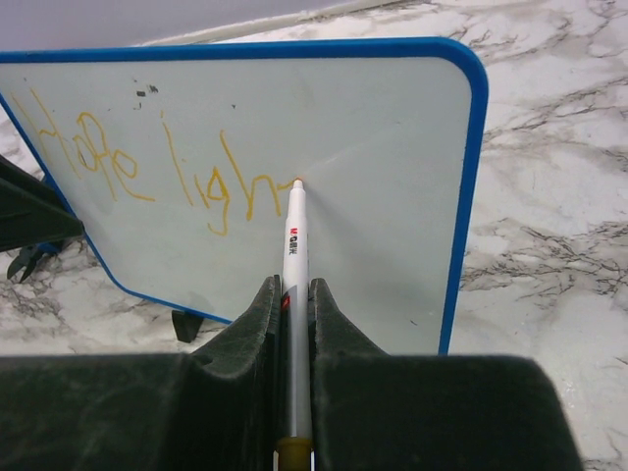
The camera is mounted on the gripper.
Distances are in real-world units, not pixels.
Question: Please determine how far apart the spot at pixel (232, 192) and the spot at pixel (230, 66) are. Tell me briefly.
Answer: Around 0.073 meters, point to point.

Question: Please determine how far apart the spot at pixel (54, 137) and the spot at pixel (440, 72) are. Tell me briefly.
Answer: Around 0.248 meters, point to point.

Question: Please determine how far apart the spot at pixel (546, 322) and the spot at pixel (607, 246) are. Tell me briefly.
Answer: Around 0.079 meters, point to point.

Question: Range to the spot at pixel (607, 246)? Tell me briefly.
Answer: Estimated at 0.289 meters.

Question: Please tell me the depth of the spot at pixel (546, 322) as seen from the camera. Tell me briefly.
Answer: Roughly 0.275 meters.

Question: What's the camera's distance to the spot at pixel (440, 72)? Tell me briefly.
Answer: Roughly 0.138 meters from the viewpoint.

